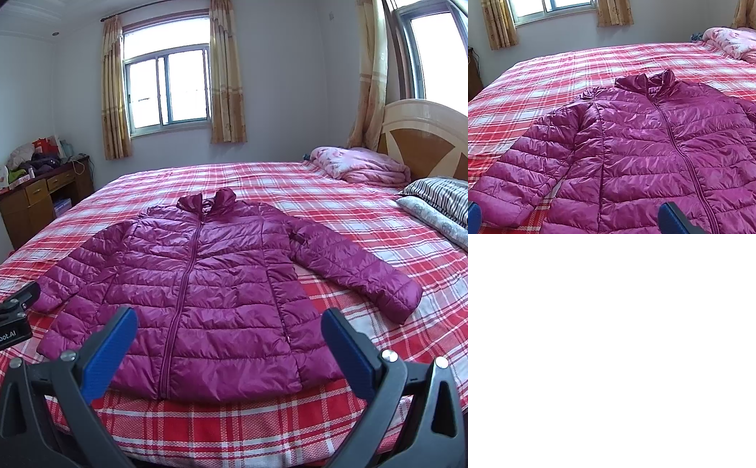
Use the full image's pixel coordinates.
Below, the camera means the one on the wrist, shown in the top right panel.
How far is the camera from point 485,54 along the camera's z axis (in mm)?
2176

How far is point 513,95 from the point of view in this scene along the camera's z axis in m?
0.78

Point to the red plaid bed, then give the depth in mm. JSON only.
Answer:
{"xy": [532, 90], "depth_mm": 817}

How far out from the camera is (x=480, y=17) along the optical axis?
1975 mm

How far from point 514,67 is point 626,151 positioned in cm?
129.7

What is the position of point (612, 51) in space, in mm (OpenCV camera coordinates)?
(14, -429, 1363)

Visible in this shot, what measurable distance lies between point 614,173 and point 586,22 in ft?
7.16

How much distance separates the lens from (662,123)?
0.48m

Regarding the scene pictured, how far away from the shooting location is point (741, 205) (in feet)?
0.82

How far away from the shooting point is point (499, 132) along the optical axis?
0.54 metres

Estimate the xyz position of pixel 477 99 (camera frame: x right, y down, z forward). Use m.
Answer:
(-0.610, -0.097, 0.842)

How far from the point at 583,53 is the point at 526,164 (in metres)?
1.19

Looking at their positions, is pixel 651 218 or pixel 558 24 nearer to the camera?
pixel 651 218

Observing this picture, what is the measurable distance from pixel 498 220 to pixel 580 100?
0.39 meters

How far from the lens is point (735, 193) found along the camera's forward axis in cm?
27.2

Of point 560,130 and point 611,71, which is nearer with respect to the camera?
point 560,130

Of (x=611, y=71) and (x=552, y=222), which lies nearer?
(x=552, y=222)

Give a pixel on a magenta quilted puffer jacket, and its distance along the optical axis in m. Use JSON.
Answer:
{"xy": [663, 173], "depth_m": 0.331}

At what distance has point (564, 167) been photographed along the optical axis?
1.256 feet
